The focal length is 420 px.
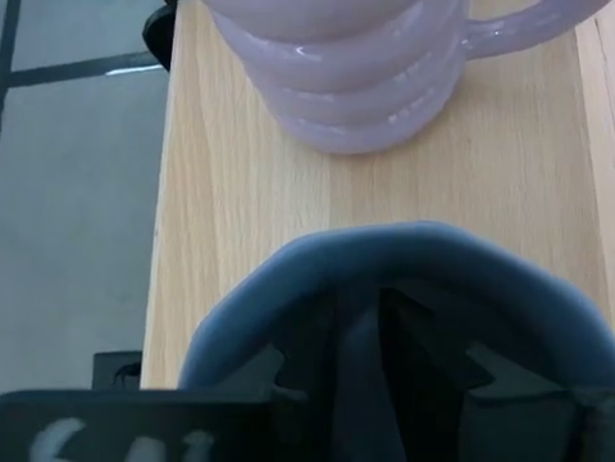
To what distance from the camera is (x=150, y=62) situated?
1542 millimetres

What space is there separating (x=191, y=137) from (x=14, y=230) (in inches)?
66.78

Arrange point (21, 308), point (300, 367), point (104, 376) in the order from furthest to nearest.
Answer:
1. point (21, 308)
2. point (104, 376)
3. point (300, 367)

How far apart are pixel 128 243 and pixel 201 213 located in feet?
4.331

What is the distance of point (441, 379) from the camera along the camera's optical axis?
0.063m

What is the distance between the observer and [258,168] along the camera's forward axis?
195 mm

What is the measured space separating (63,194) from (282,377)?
171.5 cm

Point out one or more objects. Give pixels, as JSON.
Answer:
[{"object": "grey-blue mug", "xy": [415, 250]}]

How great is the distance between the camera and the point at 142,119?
1492 mm

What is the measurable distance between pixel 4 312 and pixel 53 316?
0.223 meters

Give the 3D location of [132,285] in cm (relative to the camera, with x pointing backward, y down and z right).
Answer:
(-136.1, 17.8, -57.1)

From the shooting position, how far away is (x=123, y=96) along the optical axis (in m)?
1.538

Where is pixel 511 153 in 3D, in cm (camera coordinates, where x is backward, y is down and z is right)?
(-16.8, -3.2, 8.4)

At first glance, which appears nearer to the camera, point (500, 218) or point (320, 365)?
point (320, 365)

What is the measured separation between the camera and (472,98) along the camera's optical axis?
0.177 metres

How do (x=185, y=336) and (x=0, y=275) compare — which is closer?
(x=185, y=336)

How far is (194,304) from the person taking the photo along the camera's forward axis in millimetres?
190

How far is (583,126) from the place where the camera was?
6.44 inches
